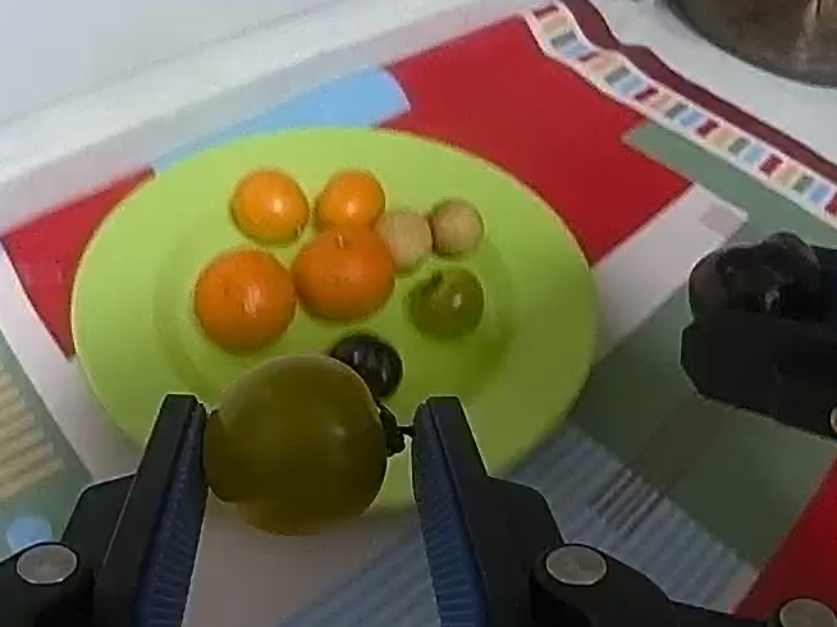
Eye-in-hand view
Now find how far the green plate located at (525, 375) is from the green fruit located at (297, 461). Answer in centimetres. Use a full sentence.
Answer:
The real-world distance between the green fruit and the green plate is approximately 20.5 cm.
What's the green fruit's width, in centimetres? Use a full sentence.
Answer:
The estimated width of the green fruit is 2.6 cm.
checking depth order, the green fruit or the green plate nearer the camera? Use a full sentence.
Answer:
Depth-wise, of the green fruit and the green plate, the nearer is the green fruit.
